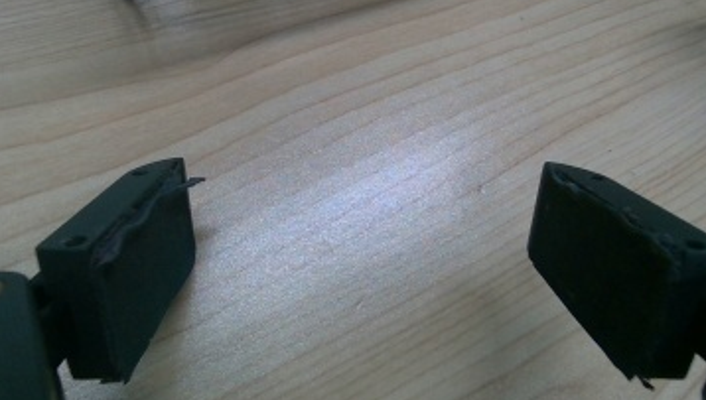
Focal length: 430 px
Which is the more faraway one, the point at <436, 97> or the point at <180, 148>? the point at <436, 97>
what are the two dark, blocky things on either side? they're the gripper's fingers.
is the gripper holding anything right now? no, nothing
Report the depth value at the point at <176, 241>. about 3.4 in
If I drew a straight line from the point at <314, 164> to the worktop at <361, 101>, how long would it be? about 1.1 in
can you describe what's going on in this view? two dark gripper fingers are spread apart over a pale wooden surface with visible grain. there's a soft bluish-white glare on the wood between them. no separate objects are sitting in the open space.
